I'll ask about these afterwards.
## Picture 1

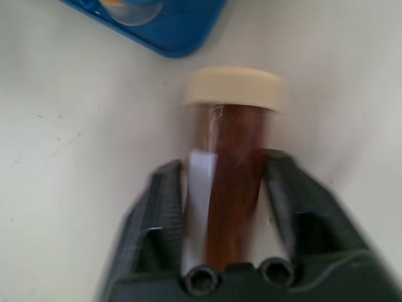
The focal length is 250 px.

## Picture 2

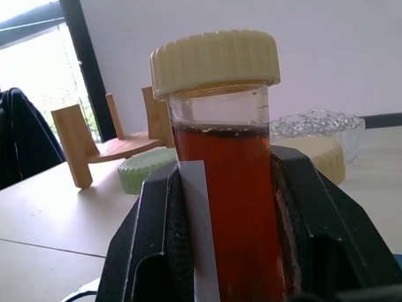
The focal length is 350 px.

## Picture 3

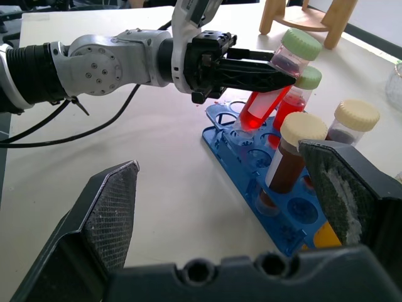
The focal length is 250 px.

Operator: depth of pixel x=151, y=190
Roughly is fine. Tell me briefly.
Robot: About 267 mm.
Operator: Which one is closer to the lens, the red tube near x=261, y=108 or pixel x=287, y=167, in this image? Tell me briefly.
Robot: Looks like pixel x=287, y=167.
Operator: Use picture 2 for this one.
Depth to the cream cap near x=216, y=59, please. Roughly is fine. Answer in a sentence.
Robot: That's 78 mm.
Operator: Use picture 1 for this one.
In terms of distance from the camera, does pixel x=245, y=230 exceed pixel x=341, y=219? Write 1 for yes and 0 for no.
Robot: 1
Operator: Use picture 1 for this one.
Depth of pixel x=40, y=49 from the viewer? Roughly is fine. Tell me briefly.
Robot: About 115 mm from the camera.
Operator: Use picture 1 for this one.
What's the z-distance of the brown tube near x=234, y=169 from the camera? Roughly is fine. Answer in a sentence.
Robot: That's 83 mm.
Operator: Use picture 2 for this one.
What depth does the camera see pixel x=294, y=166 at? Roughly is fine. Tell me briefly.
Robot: Around 85 mm.
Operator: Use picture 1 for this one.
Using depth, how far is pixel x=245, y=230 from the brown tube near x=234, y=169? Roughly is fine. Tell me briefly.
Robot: Best guess: 24 mm.
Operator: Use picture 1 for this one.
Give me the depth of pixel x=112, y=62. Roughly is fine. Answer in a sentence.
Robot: Pixel x=112, y=62 sits about 111 mm away.
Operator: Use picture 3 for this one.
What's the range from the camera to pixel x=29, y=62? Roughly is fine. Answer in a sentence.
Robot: Pixel x=29, y=62 sits about 227 mm away.
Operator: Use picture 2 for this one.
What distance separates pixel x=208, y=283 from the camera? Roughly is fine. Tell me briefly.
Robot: 87 mm or so.
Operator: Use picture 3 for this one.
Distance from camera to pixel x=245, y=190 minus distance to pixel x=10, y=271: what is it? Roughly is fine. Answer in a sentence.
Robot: Pixel x=245, y=190 is 65 mm farther back.
